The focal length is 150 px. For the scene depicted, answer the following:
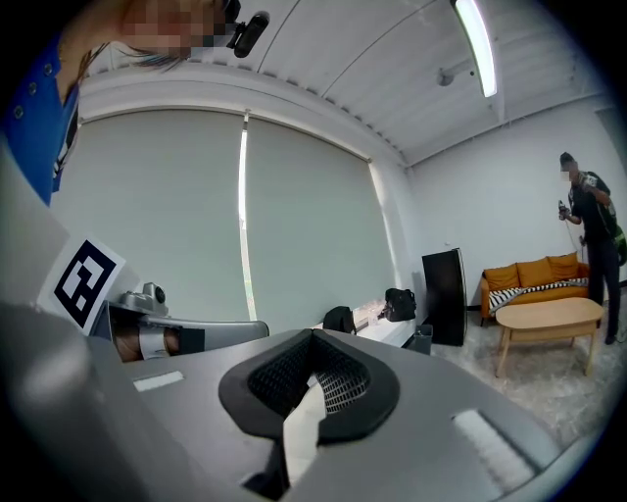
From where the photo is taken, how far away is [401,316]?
139.2 centimetres

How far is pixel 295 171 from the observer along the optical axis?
118.2 cm

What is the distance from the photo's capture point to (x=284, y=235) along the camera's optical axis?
103.7 cm

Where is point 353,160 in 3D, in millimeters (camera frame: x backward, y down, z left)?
(-1726, -1233, -515)

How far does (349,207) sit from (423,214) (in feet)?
5.699

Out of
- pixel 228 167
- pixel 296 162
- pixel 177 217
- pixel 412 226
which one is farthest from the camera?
pixel 412 226

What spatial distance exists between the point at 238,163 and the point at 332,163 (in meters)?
0.993

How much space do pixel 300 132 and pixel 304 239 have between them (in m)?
1.176

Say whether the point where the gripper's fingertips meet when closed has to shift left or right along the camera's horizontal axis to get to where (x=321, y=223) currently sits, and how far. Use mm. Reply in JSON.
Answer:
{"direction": "right", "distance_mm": 75}

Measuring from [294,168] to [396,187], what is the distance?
60.36 inches

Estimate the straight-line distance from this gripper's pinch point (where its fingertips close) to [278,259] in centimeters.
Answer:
90.7

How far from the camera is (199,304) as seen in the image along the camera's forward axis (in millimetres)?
684

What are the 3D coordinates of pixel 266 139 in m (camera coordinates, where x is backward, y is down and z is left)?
(-1.076, -0.999, 0.407)

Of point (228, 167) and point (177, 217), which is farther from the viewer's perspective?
point (228, 167)

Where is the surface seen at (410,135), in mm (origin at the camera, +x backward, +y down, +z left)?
(-1744, -1892, -1546)

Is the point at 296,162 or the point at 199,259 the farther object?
the point at 296,162

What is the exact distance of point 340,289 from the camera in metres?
1.234

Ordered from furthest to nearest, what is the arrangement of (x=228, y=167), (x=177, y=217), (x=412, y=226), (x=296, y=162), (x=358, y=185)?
1. (x=412, y=226)
2. (x=358, y=185)
3. (x=296, y=162)
4. (x=228, y=167)
5. (x=177, y=217)

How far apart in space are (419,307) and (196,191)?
257.6 centimetres

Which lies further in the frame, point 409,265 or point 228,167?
point 409,265

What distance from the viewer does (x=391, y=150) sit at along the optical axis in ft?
6.308

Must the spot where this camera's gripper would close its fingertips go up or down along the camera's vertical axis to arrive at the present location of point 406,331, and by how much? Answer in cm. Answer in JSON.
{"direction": "down", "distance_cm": 80.7}

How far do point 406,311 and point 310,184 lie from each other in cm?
161.7

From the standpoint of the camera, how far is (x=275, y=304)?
36.26 inches

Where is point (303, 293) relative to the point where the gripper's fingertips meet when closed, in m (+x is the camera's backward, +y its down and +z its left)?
(-0.932, 0.225, 0.068)

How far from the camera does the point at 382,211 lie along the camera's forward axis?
6.145 feet

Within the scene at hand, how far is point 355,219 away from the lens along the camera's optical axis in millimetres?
1497
